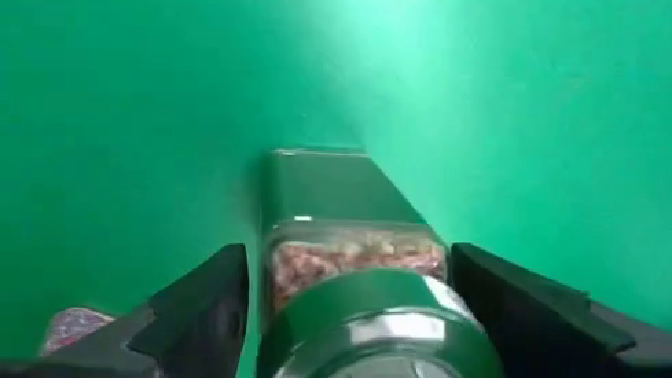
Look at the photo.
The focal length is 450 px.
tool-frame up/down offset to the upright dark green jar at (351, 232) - Up 1.3 centimetres
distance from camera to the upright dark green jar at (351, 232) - 9.6 centimetres
